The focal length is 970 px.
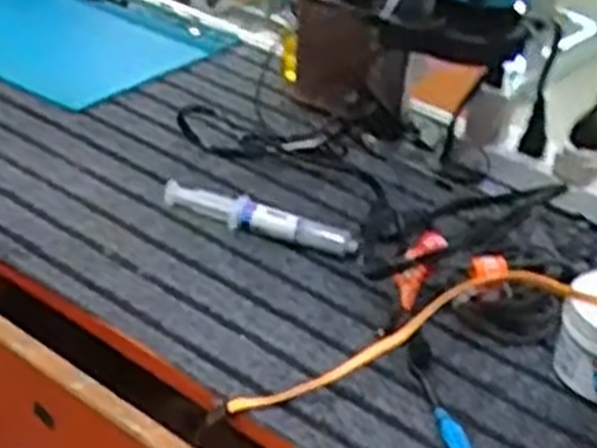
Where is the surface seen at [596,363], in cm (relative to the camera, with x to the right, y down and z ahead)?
(19.2, 9.0, 61.5)

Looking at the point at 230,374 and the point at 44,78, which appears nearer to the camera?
the point at 230,374

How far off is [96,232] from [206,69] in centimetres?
34.6

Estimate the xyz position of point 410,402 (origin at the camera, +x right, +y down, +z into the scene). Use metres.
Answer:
(0.072, 0.114, 0.610)

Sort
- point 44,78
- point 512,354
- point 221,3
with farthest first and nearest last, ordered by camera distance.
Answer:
point 221,3, point 44,78, point 512,354

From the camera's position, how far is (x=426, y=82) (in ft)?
3.08

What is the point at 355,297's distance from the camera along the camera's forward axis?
2.362 feet

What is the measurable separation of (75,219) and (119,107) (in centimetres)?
19.2

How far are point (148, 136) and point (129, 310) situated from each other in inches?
11.43

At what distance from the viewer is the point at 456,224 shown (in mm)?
794

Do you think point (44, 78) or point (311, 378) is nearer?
point (311, 378)

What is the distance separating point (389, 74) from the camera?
3.101ft

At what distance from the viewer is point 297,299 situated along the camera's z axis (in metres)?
0.70

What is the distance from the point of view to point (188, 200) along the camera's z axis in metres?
0.78

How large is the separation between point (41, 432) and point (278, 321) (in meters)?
0.44

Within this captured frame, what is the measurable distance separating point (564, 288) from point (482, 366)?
7.7cm

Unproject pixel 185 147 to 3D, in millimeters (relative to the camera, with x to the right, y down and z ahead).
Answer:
(-105, -70, 909)

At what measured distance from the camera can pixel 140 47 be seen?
121.5 centimetres

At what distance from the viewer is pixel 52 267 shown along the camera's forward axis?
710 millimetres

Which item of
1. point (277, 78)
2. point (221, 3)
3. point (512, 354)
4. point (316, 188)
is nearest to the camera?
point (512, 354)

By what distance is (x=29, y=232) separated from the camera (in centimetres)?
77.2

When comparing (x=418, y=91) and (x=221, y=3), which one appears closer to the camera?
(x=418, y=91)

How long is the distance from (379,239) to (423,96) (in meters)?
0.24
